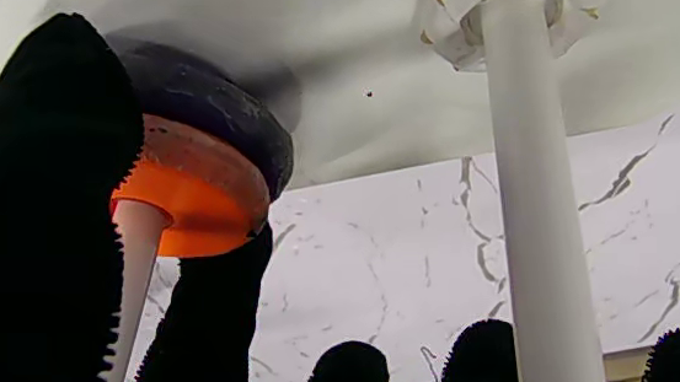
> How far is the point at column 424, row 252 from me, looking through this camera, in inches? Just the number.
12
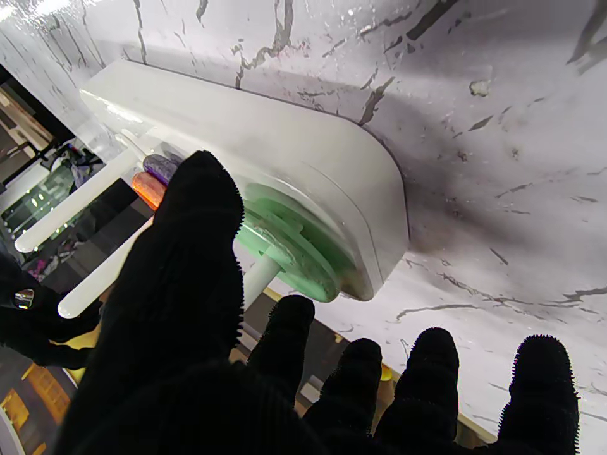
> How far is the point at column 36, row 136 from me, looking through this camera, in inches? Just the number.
64
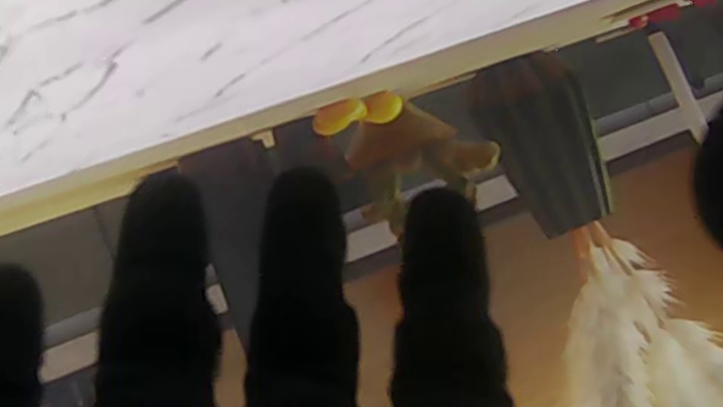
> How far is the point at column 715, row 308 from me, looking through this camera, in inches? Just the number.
29
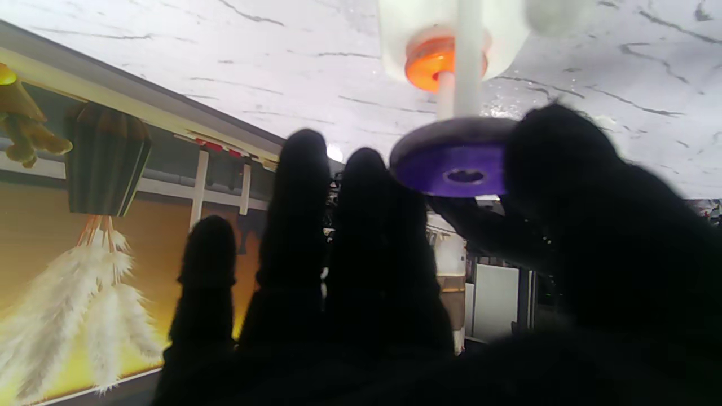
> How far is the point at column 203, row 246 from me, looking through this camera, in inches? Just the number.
5
